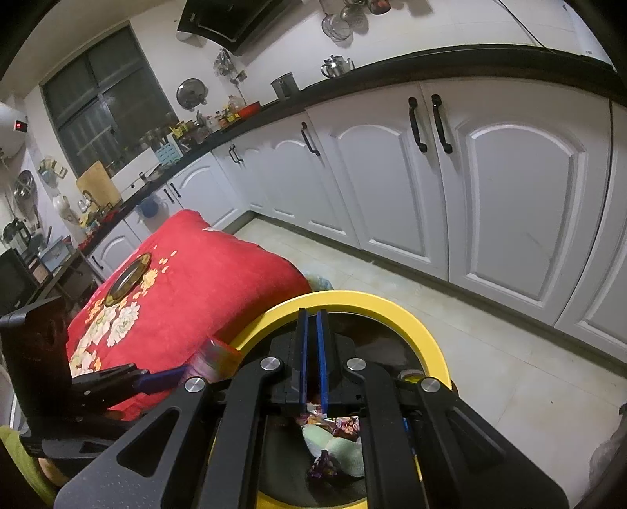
Which has the lower depth value, the spot at [165, 352] or the spot at [220, 177]?

The spot at [165, 352].

What is the distance between the camera and the spot at [459, 337]?

61.1 cm.

How far off is the spot at [463, 388] from whoever took this picture?

49.5 cm.

depth from camera for the spot at [122, 158]

157.8 cm.

From where this photo was taken, how far away is the spot at [372, 330]?

26.7 cm.

what is distance between the spot at [372, 330] and the spot at [220, 177]

173.1 cm.

What's the depth of the spot at [357, 58] in this frame?

85.7 cm.

